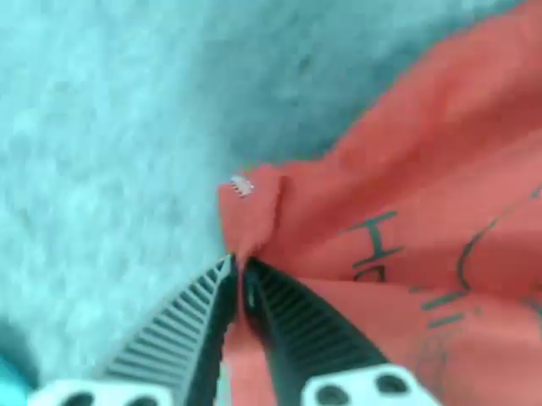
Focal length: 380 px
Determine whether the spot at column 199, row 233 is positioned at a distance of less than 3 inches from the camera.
No
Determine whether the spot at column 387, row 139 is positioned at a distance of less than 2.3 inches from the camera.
No
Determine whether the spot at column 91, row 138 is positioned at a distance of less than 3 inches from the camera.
No
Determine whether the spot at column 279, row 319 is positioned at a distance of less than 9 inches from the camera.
Yes
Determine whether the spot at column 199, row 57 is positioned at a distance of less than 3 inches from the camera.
No
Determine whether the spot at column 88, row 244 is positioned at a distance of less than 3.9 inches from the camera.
No
